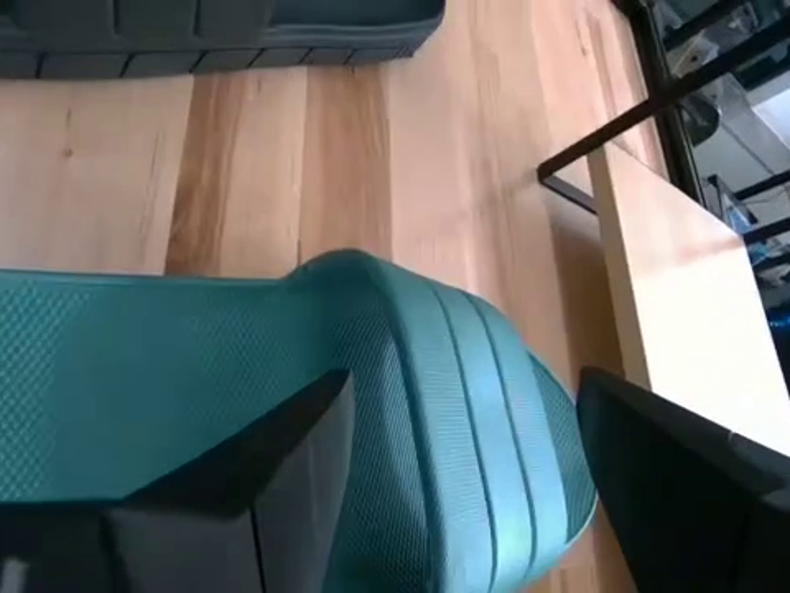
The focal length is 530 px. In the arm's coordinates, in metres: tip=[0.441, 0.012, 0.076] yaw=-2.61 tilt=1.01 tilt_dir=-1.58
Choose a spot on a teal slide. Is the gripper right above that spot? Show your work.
Teal slide: at (73, 379)
Where the gripper would land: (420, 405)
Gap right in the image ~ -0.064 m
Gap up in the image ~ 0.003 m
Image right, in the arm's axes = (cos(yaw), sin(yaw)) = (cos(-2.61), sin(-2.61)) = (-0.862, -0.507)
Image up, in the arm's axes = (-sin(yaw), cos(yaw)) = (0.507, -0.862)
Move = gap right * image right + gap up * image up = -0.064 * (-0.862, -0.507) + 0.003 * (0.507, -0.862) = (0.057, 0.030) m
Goal = tip + move = (0.441, 0.012) + (0.057, 0.030) = (0.498, 0.042) m
Length of the move = sqrt(0.057**2 + 0.030**2) = 0.064 m
Lined up (within 0.02 m)? 0.064 >= 0.02, so no
